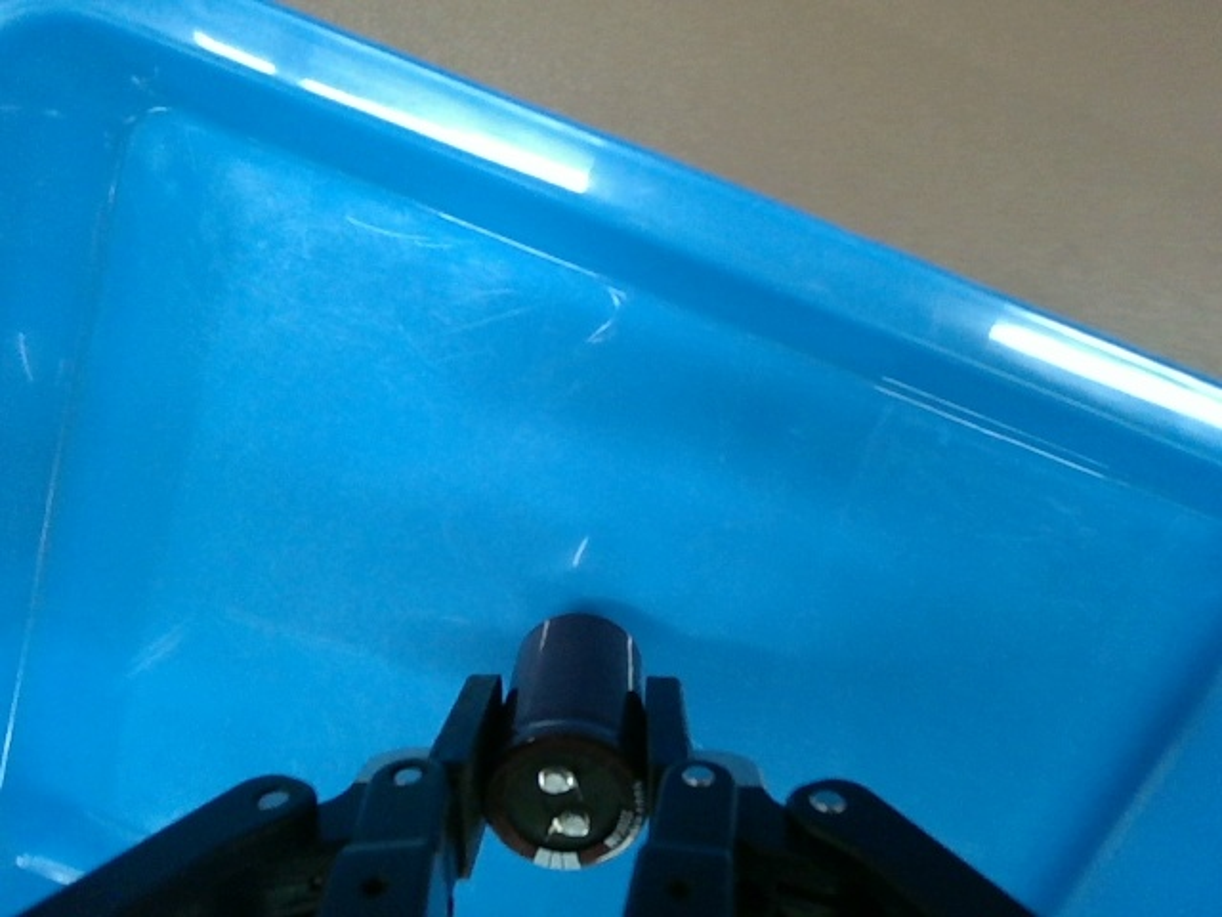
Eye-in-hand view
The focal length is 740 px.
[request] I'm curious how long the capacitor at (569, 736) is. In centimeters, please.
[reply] 5.4 centimeters
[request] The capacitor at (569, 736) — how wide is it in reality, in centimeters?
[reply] 2.7 centimeters
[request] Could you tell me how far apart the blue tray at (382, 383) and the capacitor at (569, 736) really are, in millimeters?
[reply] 91 millimeters
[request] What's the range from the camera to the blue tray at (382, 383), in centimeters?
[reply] 17.1 centimeters
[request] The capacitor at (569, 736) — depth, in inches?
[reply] 5.1 inches
